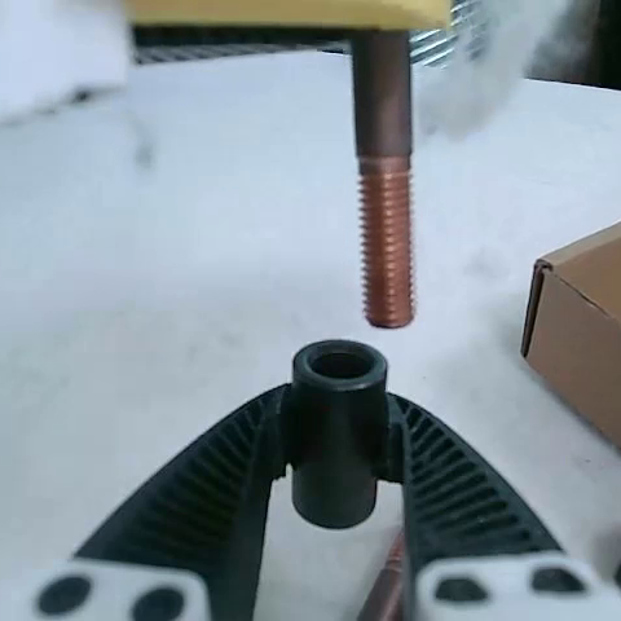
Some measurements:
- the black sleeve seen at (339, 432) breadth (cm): 2
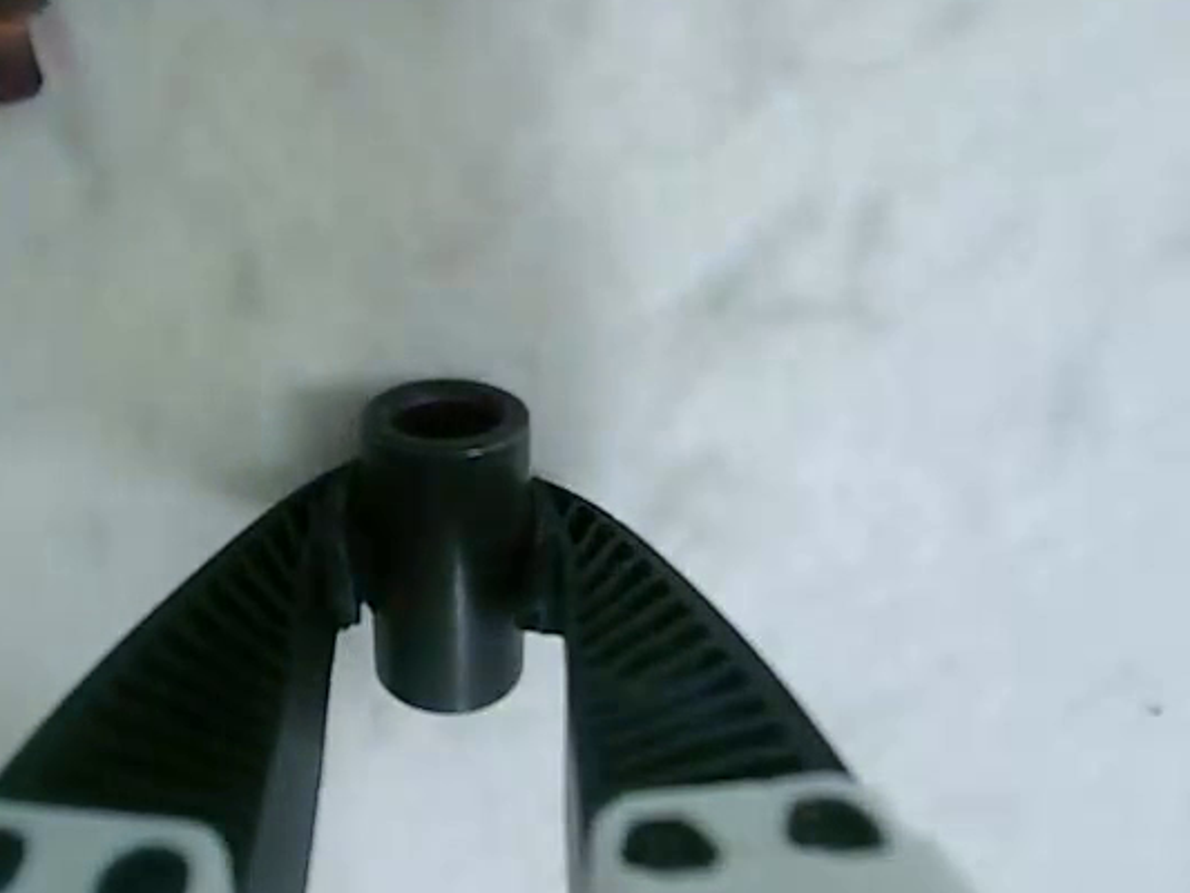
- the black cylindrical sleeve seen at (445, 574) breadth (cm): 2
